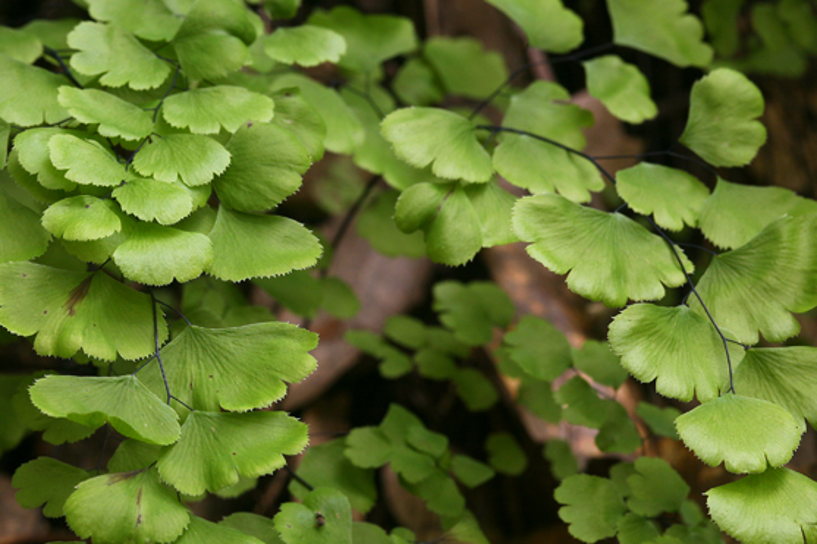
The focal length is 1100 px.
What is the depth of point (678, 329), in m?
0.107
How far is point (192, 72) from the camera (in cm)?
11.5
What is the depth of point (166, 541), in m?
0.100
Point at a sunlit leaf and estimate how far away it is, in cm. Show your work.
Position in the image: (599, 251)
Endpoints: (514, 214), (681, 285)
Apparent span = √((681 − 514)² + (285 − 214)²) = 181 px
Physical span ≈ 1.8 cm
Distance = focal length × physical span ÷ apparent span = 1100 × 1.8 ÷ 181 = 10.9 cm
